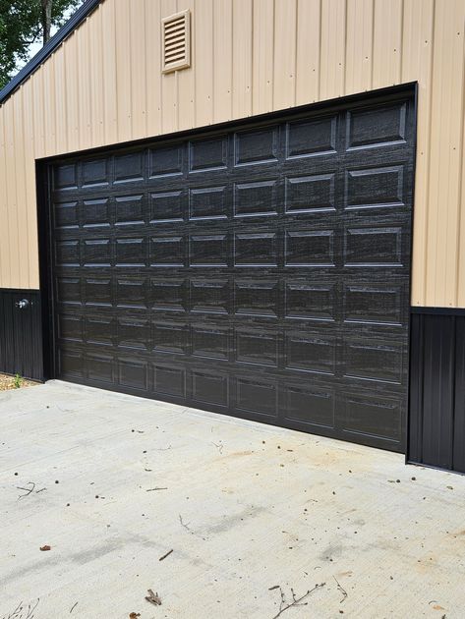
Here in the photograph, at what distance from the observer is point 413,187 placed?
400 cm

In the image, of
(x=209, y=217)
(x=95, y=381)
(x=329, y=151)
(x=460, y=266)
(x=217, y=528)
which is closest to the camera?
(x=217, y=528)

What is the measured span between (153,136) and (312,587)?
4.40 metres

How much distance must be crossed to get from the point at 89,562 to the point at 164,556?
358 millimetres

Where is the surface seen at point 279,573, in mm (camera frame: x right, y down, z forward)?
(217, 1212, 2635)

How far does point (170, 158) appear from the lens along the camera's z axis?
566 cm

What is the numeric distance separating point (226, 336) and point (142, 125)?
2.29 meters

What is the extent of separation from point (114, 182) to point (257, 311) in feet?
7.69

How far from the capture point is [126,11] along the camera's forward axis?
5.78 metres

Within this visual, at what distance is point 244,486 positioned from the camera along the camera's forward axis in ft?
12.0

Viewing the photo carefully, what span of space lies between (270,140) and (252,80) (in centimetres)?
53

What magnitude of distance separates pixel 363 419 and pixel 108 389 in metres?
3.15

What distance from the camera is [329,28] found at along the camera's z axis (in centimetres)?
431

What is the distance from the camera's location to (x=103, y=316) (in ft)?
21.1

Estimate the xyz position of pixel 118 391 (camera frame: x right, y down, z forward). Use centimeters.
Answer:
(-126, 91, 634)

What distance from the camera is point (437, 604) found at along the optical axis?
2.37m

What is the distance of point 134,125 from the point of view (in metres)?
5.79

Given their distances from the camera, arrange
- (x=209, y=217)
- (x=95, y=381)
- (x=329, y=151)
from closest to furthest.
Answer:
1. (x=329, y=151)
2. (x=209, y=217)
3. (x=95, y=381)

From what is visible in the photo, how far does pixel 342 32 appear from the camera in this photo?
424cm

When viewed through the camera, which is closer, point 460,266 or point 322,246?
point 460,266

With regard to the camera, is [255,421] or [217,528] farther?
[255,421]

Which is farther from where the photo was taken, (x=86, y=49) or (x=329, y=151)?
(x=86, y=49)

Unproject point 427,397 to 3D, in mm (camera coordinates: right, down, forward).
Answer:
(1356, 613, 3996)
